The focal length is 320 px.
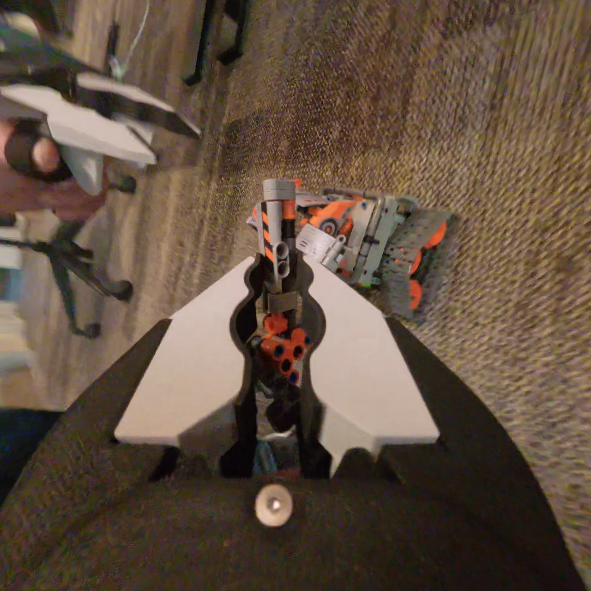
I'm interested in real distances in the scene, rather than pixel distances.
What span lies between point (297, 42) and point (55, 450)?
0.729m

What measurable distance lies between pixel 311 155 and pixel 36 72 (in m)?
0.400

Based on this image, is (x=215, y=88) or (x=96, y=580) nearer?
(x=96, y=580)

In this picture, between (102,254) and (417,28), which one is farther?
(102,254)

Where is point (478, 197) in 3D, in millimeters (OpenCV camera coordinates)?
(200, -109, 360)

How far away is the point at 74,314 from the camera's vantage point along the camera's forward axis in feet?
4.079

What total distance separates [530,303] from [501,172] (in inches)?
5.54

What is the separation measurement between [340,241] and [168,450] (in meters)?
0.240

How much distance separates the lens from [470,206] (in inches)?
14.35

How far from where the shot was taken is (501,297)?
13.32 inches

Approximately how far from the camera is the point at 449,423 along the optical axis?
0.224 ft

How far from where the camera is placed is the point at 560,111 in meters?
0.316

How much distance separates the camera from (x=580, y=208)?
0.301 metres

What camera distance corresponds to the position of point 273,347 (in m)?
0.130

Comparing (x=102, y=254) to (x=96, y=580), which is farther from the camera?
(x=102, y=254)

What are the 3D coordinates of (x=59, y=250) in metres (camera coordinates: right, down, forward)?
(-0.888, -0.170, 1.135)

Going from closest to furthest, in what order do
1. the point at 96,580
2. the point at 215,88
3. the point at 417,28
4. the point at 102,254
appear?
the point at 96,580 → the point at 417,28 → the point at 215,88 → the point at 102,254

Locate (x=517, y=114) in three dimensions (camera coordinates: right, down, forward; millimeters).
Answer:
(230, -189, 340)

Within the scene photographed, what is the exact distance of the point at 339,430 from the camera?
0.230ft

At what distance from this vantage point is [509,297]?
13.10 inches

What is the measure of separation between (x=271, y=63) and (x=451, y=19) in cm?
36.6

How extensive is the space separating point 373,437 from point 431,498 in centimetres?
1.4

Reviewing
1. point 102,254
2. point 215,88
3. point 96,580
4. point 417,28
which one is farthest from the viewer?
point 102,254
